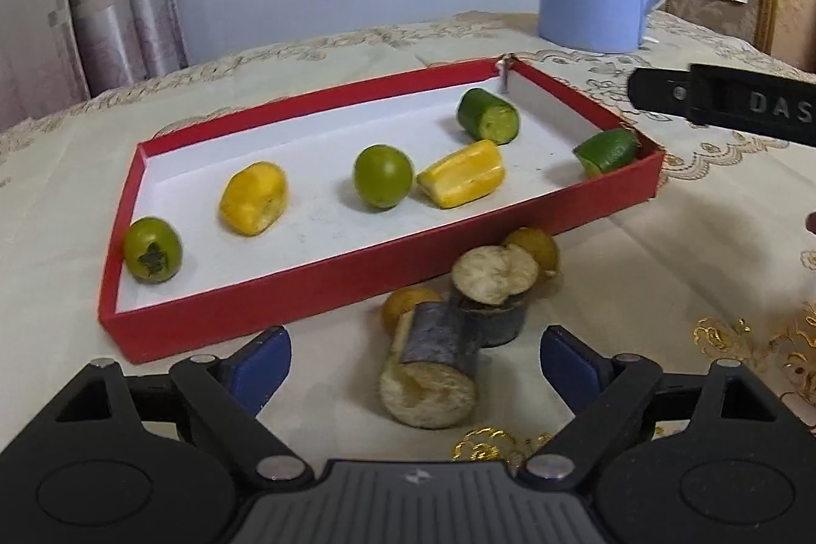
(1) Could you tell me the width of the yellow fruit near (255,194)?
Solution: 45 mm.
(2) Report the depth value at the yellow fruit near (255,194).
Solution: 248 mm.
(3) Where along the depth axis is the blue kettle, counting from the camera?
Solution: 516 mm.
